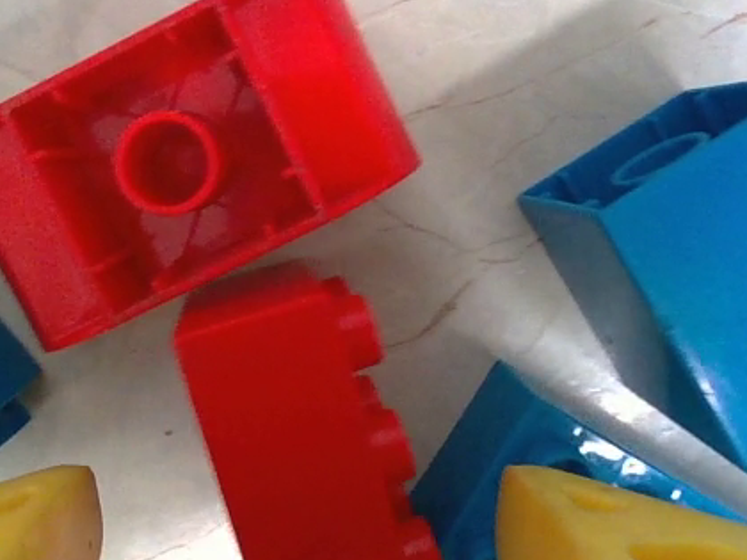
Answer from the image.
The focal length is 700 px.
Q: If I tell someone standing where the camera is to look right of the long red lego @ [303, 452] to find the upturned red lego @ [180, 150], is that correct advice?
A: no
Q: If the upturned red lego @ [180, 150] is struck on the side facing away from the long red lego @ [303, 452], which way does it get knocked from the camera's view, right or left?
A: right
